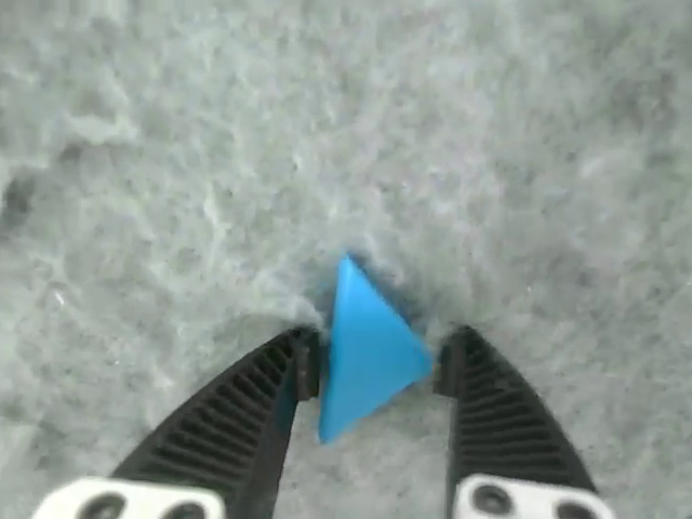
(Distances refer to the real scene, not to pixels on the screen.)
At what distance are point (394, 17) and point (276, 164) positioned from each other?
0.124 feet

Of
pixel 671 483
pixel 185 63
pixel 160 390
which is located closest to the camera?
pixel 185 63

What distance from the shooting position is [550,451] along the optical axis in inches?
3.32

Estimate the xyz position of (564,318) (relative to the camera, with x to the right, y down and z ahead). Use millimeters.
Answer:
(52, 15, 123)

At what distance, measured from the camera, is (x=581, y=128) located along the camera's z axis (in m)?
0.108

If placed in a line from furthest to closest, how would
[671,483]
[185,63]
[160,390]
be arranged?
[671,483] → [160,390] → [185,63]

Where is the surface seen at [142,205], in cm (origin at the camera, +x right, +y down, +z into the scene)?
(-4.5, -1.1, 10.3)

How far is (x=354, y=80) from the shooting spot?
0.100 m

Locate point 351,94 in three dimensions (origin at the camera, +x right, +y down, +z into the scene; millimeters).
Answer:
(-1, -34, 101)

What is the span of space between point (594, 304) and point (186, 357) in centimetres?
10.0

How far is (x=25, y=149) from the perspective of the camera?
97mm

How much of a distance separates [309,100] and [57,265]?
0.212 feet

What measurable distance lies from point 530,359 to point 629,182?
4.9cm

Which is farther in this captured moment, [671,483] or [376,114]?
[671,483]

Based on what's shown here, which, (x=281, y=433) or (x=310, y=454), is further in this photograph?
(x=310, y=454)

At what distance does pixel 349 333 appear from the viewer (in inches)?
4.30

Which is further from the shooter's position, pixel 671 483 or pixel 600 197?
pixel 671 483

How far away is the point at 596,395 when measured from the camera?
131 millimetres

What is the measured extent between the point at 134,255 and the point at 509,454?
0.278ft

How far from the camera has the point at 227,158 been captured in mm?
102

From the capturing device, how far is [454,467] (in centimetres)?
8.2

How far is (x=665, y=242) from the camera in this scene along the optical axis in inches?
4.69

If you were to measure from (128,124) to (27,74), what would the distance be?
0.020 m
